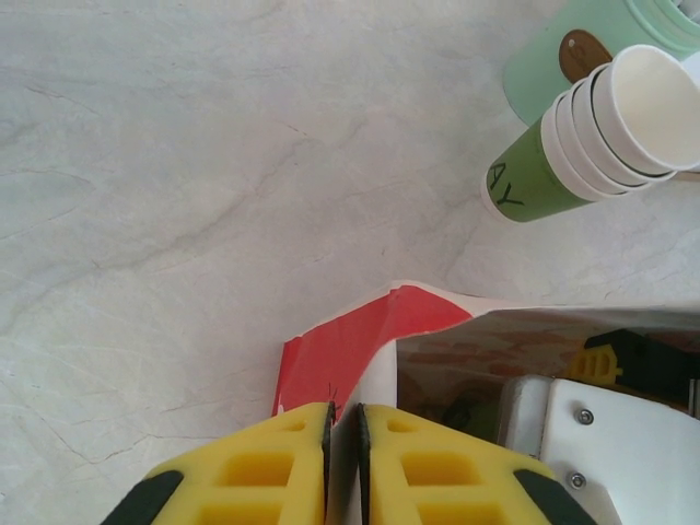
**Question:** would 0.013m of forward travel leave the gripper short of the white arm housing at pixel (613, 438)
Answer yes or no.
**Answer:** yes

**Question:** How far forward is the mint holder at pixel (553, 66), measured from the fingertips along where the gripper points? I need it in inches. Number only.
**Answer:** 14.1

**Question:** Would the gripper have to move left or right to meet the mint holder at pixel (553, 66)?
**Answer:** right

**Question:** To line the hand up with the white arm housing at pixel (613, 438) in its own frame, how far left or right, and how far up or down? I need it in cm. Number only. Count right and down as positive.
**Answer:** +8.6, +3.8

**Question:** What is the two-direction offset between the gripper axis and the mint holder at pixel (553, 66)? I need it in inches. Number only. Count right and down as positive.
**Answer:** +7.5, -2.5

